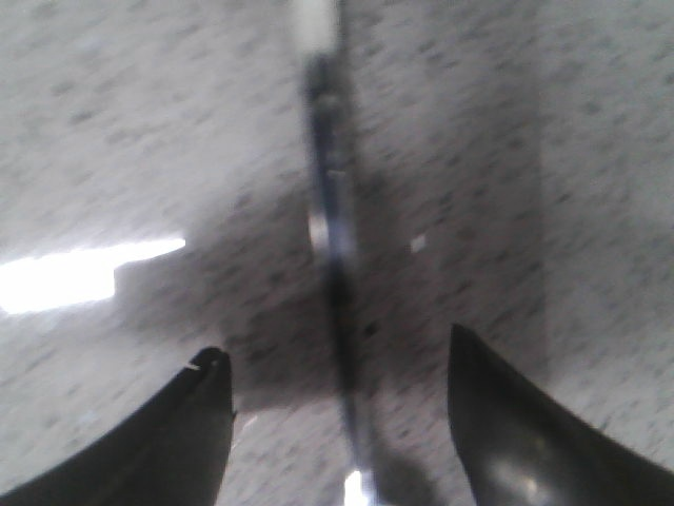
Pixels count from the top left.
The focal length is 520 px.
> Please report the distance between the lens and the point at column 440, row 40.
As far as I can tell, the point at column 440, row 40 is 12 cm from the camera.
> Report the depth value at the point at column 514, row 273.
Looking through the camera, the point at column 514, row 273 is about 13 cm away.
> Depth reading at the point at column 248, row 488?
The depth at the point at column 248, row 488 is 14 cm.
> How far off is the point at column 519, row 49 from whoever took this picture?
The point at column 519, row 49 is at a depth of 12 cm.
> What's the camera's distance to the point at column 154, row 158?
Measured from the camera, the point at column 154, row 158 is 12 cm away.
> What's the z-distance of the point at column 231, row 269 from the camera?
The range from the camera to the point at column 231, row 269 is 13 cm.
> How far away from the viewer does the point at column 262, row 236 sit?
The z-distance from the camera to the point at column 262, row 236 is 12 cm.
